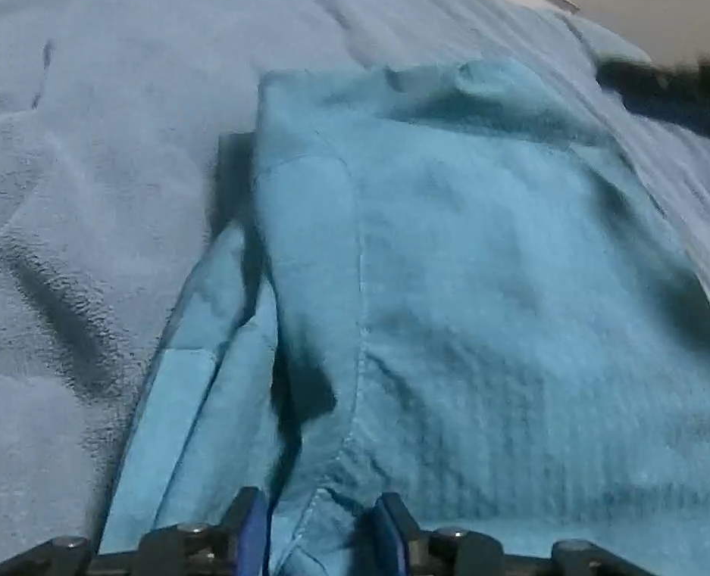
How far away does pixel (327, 11) sit from the point where this was shot? Answer in a sentence. From where the picture was taken, pixel (327, 11) is about 23.0 in away.
Camera distance of pixel (42, 67)? Answer in a sentence. The estimated depth of pixel (42, 67) from the camera is 12.5 in.
In terms of distance from the camera, does pixel (196, 204) exceed pixel (681, 138)? Write 1 for yes and 0 for no. 0
What's the distance from my viewpoint to pixel (164, 199)? Answer in a sentence. The image puts pixel (164, 199) at a depth of 10.3 in.
What's the depth of pixel (66, 81) in this frame? Answer in a sentence. From the lens, pixel (66, 81) is about 12.2 in away.
Find the depth of pixel (214, 127). Answer in a sentence. From where the picture was taken, pixel (214, 127) is about 12.8 in away.
Say how far pixel (164, 199) is from pixel (327, 11). Answer in a sentence. The estimated distance from pixel (327, 11) to pixel (164, 199) is 16.8 in.
Find the real distance, not the image one, between pixel (681, 138) and pixel (42, 67). Answer in a sentence. The Euclidean distance from pixel (681, 138) to pixel (42, 67) measures 36.0 in.
